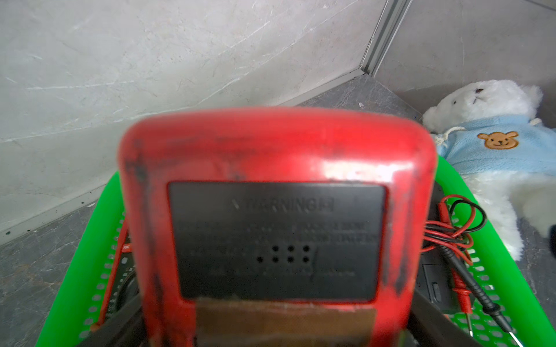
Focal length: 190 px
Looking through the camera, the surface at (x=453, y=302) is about 16.5 centimetres away.
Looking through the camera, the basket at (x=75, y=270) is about 15.5 centimetres away.
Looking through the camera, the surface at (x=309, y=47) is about 35.4 centimetres away.
